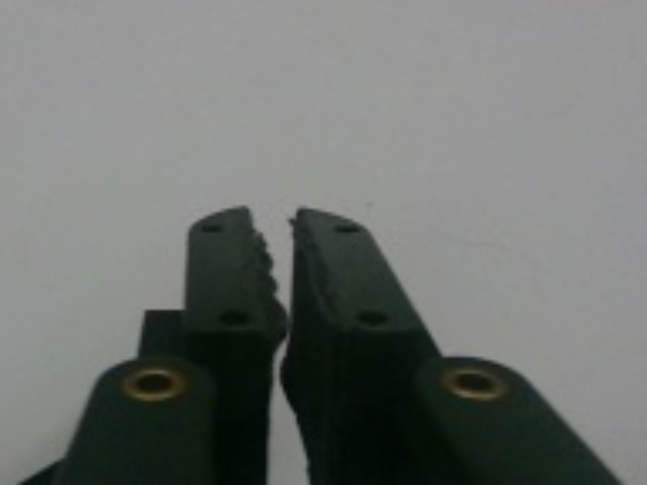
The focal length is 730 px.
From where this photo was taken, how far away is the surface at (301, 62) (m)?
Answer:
0.209 m
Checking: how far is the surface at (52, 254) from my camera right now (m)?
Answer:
0.159 m
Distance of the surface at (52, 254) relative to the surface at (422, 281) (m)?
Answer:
0.083 m
